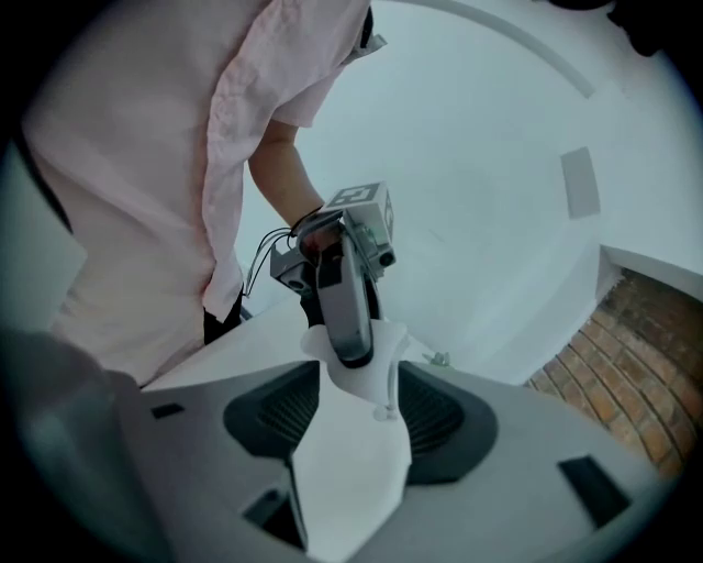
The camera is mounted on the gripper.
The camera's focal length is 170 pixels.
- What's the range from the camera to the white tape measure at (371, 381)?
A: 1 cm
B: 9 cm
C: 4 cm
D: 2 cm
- B
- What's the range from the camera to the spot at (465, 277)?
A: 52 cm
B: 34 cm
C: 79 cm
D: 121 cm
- A
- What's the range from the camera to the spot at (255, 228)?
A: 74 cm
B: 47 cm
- A
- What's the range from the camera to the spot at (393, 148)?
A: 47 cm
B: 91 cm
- A
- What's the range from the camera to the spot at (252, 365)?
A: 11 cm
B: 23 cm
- B
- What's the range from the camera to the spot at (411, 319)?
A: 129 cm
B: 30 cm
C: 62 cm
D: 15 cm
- C
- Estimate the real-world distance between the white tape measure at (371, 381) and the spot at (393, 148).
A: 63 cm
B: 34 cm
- A
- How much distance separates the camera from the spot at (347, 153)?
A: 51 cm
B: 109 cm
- A
